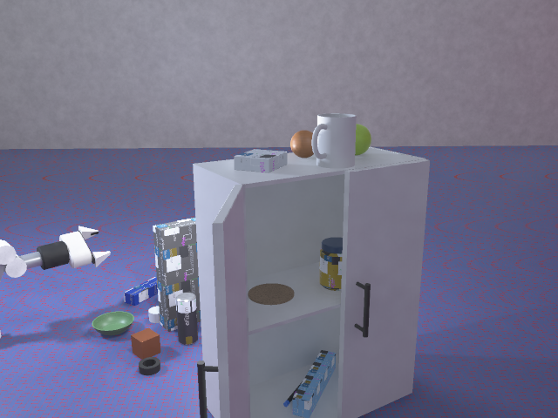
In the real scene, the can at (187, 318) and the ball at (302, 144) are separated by 2 ft, point to point.
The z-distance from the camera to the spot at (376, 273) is 3 ft.
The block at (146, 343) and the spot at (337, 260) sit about 2 ft from each other.
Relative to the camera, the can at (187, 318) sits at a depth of 5 ft.
